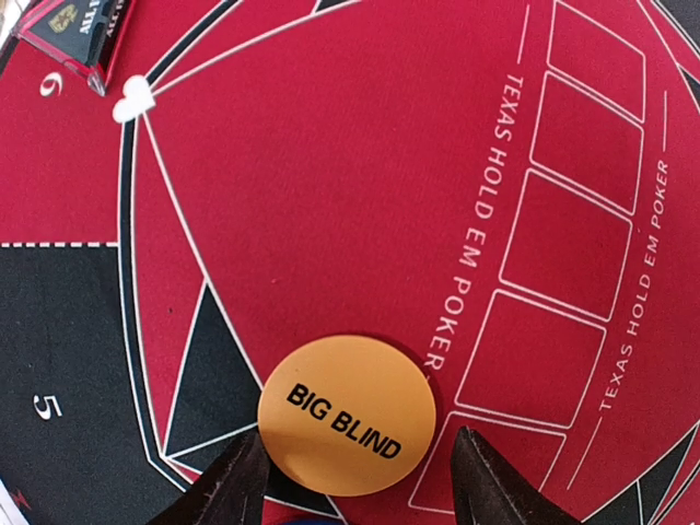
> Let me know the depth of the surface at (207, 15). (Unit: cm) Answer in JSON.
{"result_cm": 9.7}
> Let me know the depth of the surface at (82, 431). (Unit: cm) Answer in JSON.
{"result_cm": 9.4}
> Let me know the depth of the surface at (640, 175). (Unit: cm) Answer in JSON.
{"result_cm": 10.2}
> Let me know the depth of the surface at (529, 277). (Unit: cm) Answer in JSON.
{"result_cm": 10.0}
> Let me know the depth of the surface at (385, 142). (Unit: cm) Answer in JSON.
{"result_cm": 9.9}
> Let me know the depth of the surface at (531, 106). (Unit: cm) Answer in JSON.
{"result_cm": 10.0}
